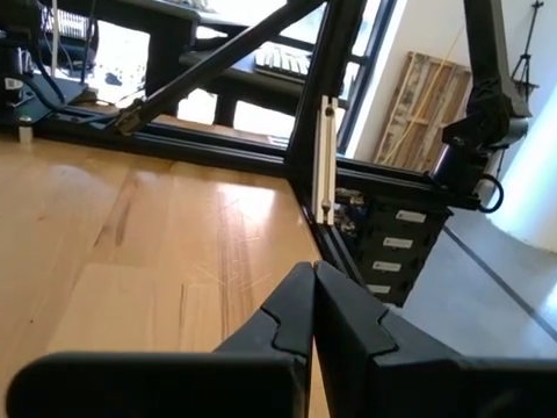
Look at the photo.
viewer distance to the surface at (x=426, y=109) (m): 3.3
viewer distance to the surface at (x=450, y=266) (m): 2.2
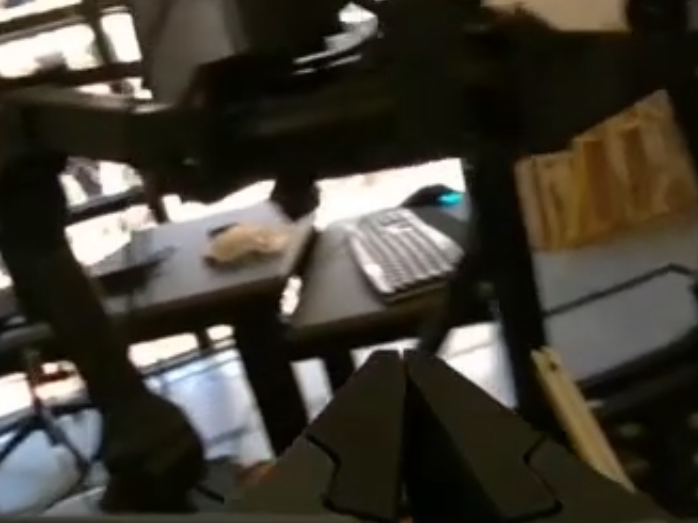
viewer distance to the surface at (x=35, y=421) (m): 2.7
viewer distance to the surface at (x=246, y=52) (m): 0.4
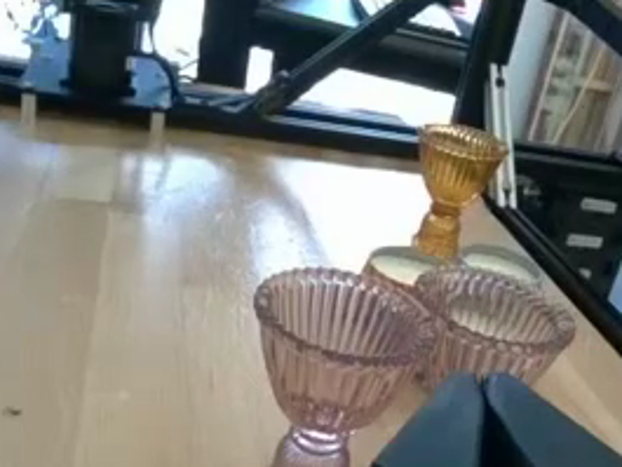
viewer distance to the surface at (x=50, y=440) (m): 0.3
viewer distance to the surface at (x=219, y=188) (m): 0.6
